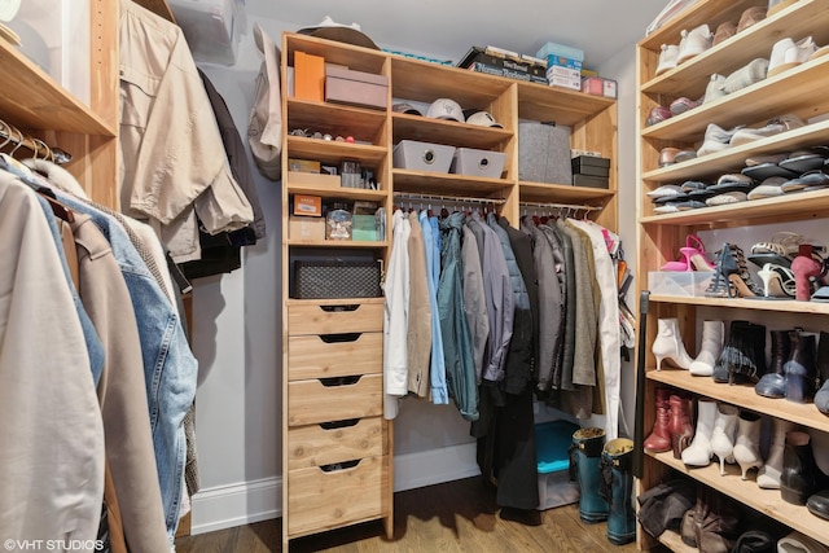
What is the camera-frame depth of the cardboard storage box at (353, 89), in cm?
158.6
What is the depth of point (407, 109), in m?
1.78
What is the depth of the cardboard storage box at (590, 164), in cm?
204.7
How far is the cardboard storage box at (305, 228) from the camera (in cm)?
162.0
